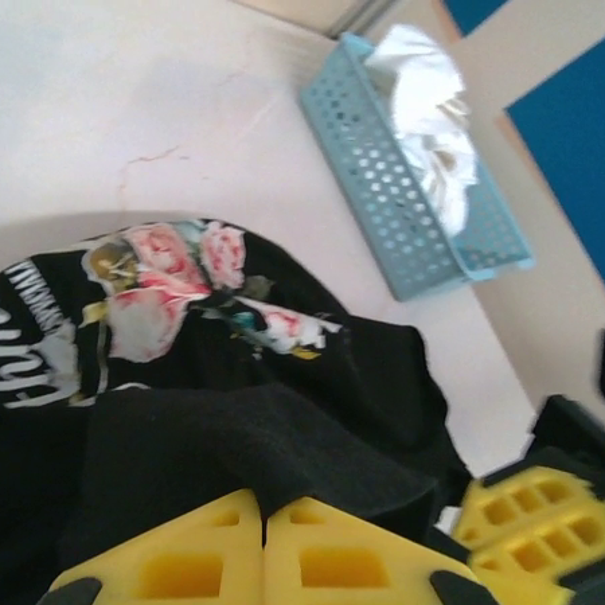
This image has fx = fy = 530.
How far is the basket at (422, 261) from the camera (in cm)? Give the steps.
Real size ≈ 28.6 cm
Opposite edges: (343, 35), (467, 282)
Size in pixels = sqrt((467 - 343)^2 + (282 - 35)^2) = 276 px
Distance from the camera = focal length * real size / size in pixels = 530 * 28.6 / 276 = 54.9 cm
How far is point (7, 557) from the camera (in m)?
0.211
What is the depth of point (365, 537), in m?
0.072
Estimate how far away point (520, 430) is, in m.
0.620
